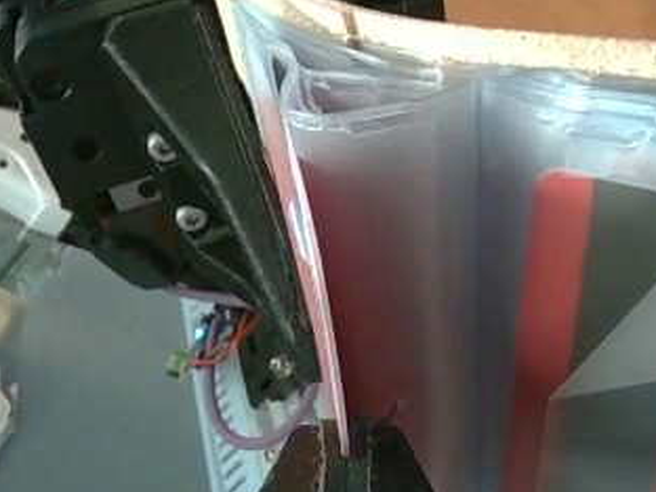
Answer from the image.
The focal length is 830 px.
How do point (263, 270) and point (74, 390) compare, which is closer to the camera? -> point (263, 270)
Find the distance between point (160, 337) and the camera. Use cm. Leave out the unit. -> 63.5
Depth estimate for point (154, 171), please. Use cm. Leave out the unit. -> 18.4
Camera-to-point (22, 274) range, in cm? Leave out the unit. -> 90.5
Find the depth of point (257, 249). Use cm. Leave out the unit. -> 13.7
